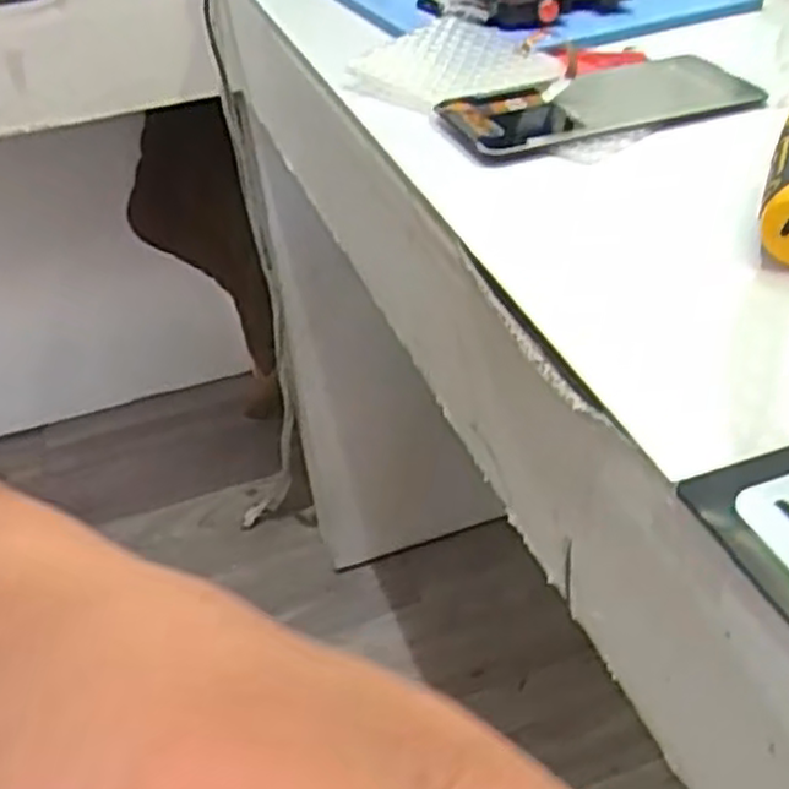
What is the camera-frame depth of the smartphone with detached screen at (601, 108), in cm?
47.9
